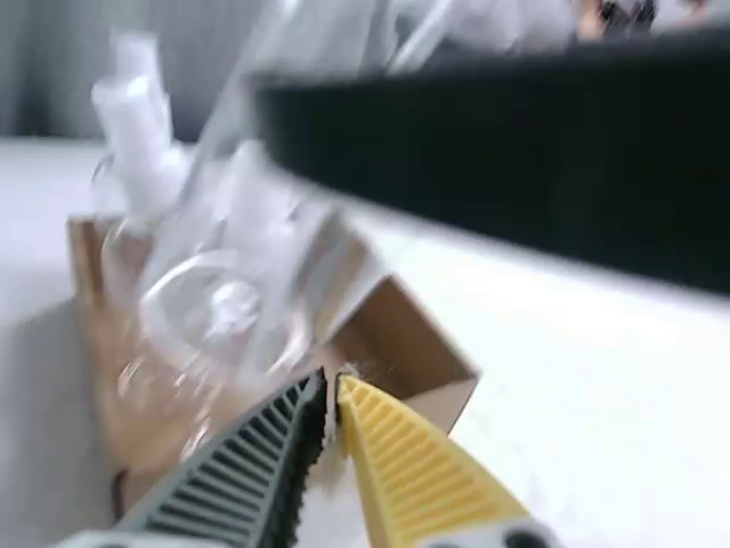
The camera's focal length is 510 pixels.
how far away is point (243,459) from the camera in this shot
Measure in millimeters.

92mm.

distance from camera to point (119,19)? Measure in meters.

0.389m.

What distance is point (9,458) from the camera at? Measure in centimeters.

20.3cm.

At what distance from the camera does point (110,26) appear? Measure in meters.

0.389m.

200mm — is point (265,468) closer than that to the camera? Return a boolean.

True

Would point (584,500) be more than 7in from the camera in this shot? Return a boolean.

True

